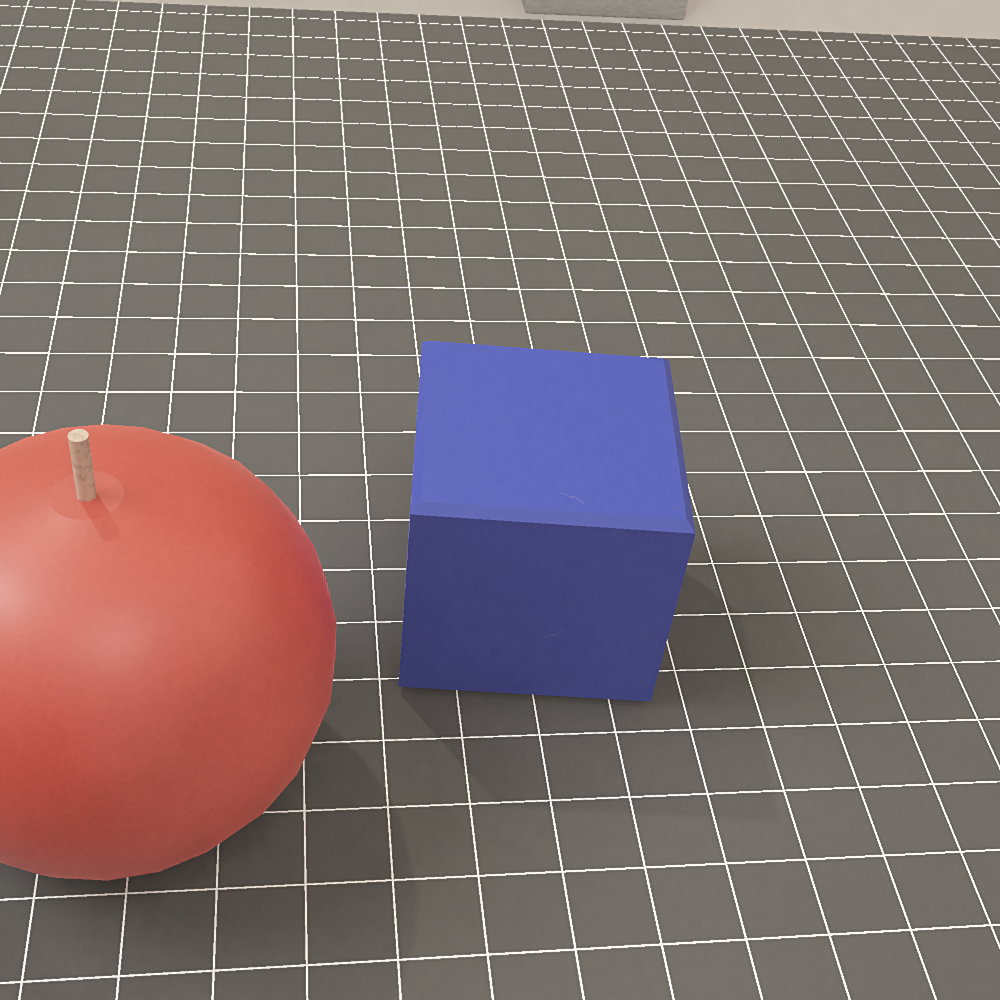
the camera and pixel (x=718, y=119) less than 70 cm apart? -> yes
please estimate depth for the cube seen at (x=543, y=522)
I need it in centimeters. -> 21
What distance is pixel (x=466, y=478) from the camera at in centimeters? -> 21
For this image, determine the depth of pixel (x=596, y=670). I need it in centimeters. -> 23
